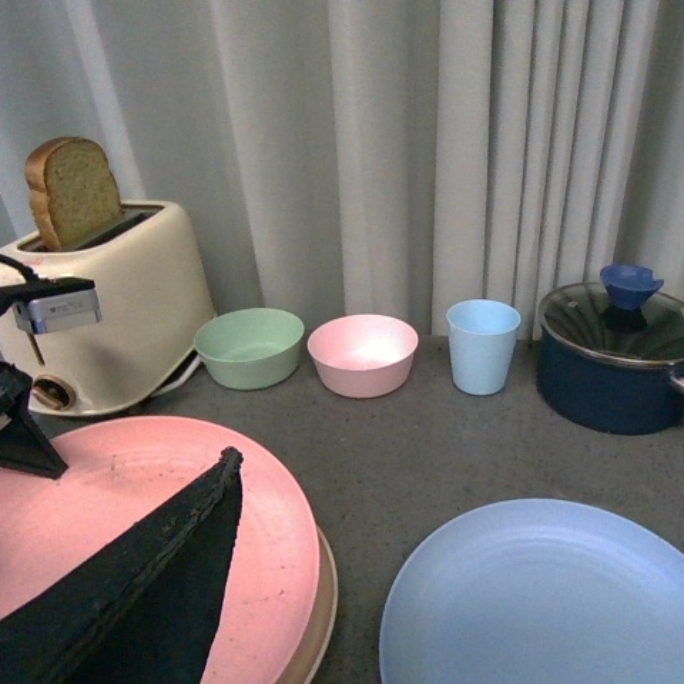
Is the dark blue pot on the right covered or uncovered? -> Covered with a lid
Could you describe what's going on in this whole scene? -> Kitchen items are arranged on a dark grey surface in front of pale grey curtains. A pink plate and a blue plate are in the foreground, with a toaster, a green bowl, a pink bowl, a light blue cup and a dark blue pot behind them. Dark gripper parts reach in from the left.
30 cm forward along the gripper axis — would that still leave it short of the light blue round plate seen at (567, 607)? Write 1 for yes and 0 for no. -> 0
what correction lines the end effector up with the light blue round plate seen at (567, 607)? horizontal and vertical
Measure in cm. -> 8.7 to the right / 27.0 down
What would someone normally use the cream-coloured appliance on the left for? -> It is a toaster, used for browning slices of bread.
